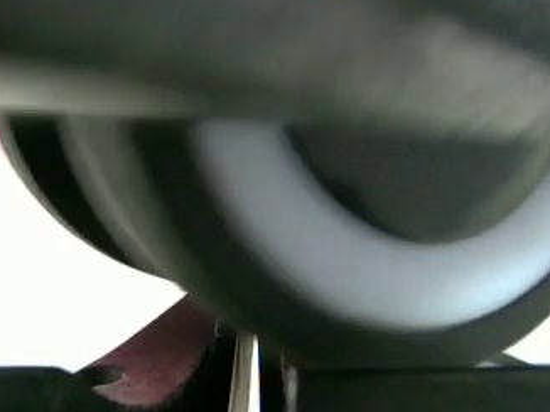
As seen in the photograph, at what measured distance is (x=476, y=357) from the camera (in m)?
0.082

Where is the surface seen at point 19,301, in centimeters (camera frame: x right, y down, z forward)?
(-11.5, 4.3, 30.5)

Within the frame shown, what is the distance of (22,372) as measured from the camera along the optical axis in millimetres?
34

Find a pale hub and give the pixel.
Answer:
(415, 257)

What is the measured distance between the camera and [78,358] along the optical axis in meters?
0.281

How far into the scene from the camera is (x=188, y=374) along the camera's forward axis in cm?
7.2

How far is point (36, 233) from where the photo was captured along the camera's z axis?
32.4 cm

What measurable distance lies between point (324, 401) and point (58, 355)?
274mm

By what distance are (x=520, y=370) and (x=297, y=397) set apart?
0.037 ft

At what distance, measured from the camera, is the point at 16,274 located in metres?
0.314

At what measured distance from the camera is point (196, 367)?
0.252 feet

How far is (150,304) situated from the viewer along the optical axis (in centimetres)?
28.3

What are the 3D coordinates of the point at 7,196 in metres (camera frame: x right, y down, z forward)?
(-0.137, -0.005, 0.344)
